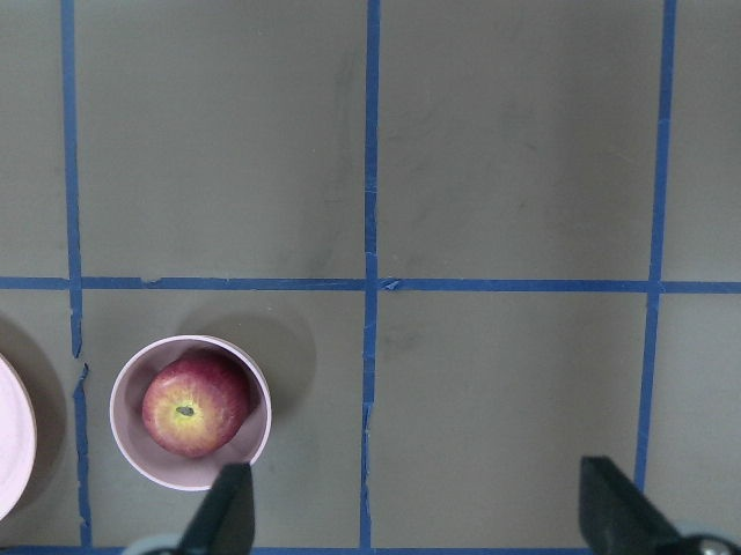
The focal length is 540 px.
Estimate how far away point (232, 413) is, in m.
0.394
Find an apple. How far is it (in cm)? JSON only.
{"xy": [197, 399], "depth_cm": 38.5}
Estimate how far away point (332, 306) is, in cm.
44.7
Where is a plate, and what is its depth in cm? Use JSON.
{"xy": [16, 413], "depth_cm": 44.8}
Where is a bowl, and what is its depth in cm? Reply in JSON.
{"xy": [174, 471], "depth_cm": 41.4}
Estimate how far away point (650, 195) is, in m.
0.440
